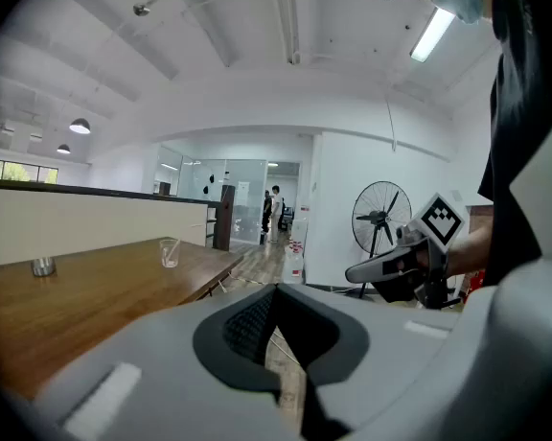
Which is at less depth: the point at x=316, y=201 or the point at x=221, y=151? Should be the point at x=316, y=201.
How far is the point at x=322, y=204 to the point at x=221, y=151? Looks like 3.54 m.
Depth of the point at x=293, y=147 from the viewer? It's 3.60 m away.
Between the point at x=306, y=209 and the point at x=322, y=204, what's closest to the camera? That's the point at x=322, y=204.
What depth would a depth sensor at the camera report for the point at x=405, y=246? 0.18 m, roughly.
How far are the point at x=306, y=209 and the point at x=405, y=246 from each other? I get 2.76 m.
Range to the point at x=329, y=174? Estimated at 1.73 m.
